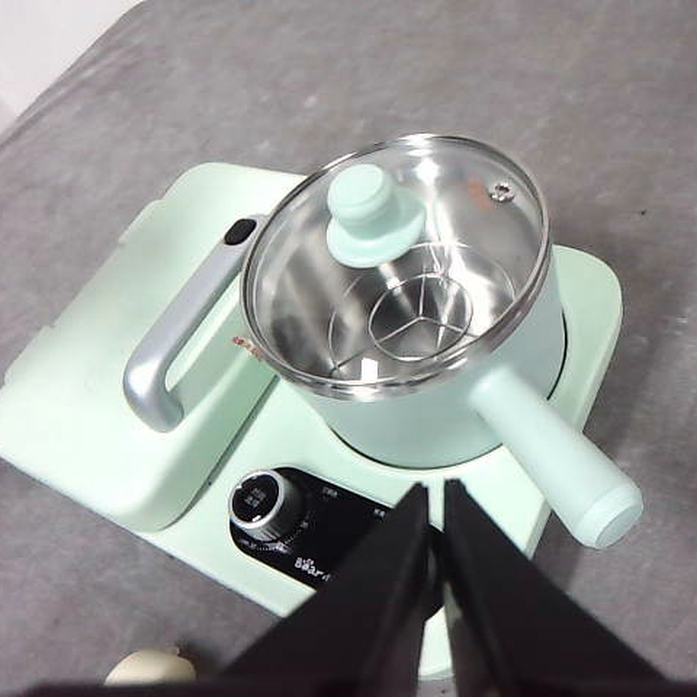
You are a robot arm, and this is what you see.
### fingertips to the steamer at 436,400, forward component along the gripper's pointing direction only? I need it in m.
0.154 m

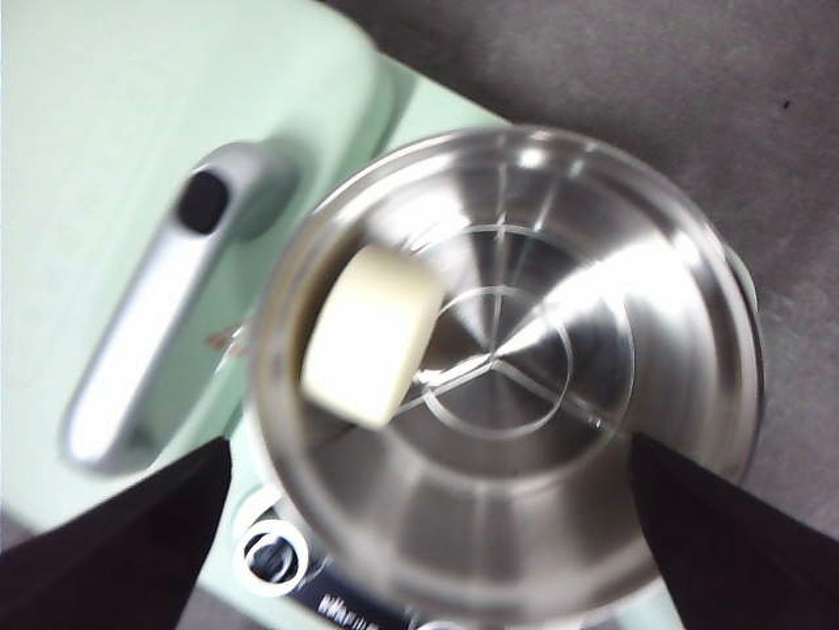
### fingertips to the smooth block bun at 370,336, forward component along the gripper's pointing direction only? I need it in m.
0.070 m

